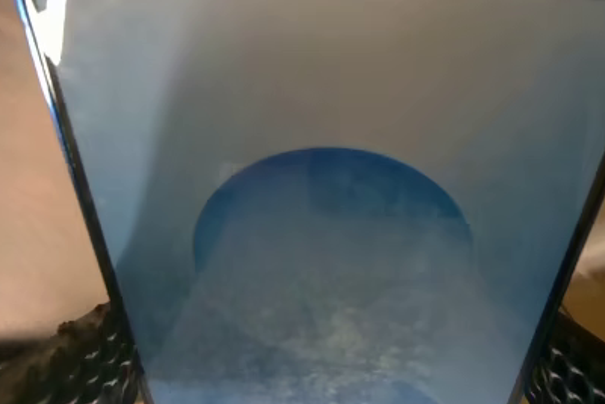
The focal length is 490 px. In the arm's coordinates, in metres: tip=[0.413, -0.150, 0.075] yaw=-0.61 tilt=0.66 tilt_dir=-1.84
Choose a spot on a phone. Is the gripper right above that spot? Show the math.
Phone: at (345, 88)
Spot straight below the gripper: (336, 332)
Gap right in the image ≈ 0.006 m
Gap up in the image ≈ 0.052 m
Image right, in the arm's axes = (cos(yaw), sin(yaw)) = (cos(-0.61), sin(-0.61)) = (0.820, -0.573)
Image up, in the arm's axes = (-sin(yaw), cos(yaw)) = (0.573, 0.820)
Move = gap right × image right + gap up × image up = 0.006 × (0.820, -0.573) + 0.052 × (0.573, 0.820) = (0.035, 0.039) m
Target = tip + move = (0.413, -0.150) + (0.035, 0.039) = (0.448, -0.111) m
Length of the move = √(0.035² + 0.039²) = 0.052 m
Lined up (within 0.02 m)? 0.052 ≥ 0.02, so no
